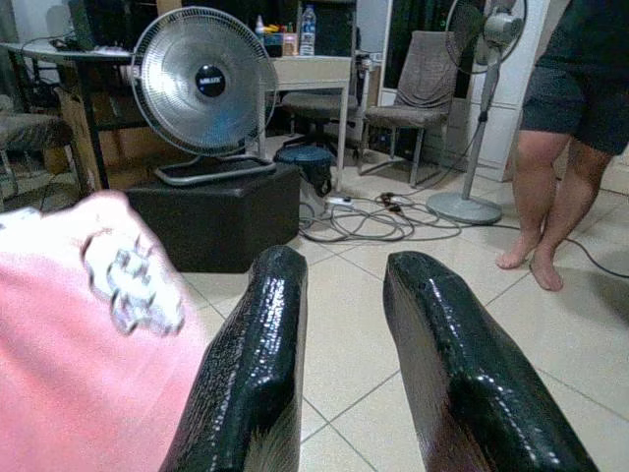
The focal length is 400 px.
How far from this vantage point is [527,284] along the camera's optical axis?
1268 mm

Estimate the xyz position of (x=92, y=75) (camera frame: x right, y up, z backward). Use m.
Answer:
(-0.687, 0.482, -1.227)

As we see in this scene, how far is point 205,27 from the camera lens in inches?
46.43

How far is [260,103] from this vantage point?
125.4 cm

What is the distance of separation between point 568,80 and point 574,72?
22 millimetres

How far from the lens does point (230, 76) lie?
120.2cm

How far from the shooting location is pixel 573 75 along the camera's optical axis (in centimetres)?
106.8

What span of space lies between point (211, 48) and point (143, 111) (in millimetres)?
279

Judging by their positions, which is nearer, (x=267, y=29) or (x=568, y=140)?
(x=568, y=140)

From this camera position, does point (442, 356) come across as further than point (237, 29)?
No

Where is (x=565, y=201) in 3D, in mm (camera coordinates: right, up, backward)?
(785, 95, -1243)

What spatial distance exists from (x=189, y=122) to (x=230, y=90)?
0.519 ft

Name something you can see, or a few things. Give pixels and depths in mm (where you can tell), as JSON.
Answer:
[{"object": "black box", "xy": [221, 210]}, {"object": "stand", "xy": [482, 133]}, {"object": "fan", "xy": [204, 93], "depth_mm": 1164}]

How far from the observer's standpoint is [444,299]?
2.74 inches

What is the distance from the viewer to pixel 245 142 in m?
1.268

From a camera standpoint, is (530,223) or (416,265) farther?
(530,223)

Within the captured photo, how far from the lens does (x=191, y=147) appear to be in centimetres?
122.1

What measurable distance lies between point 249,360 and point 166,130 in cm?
122.2
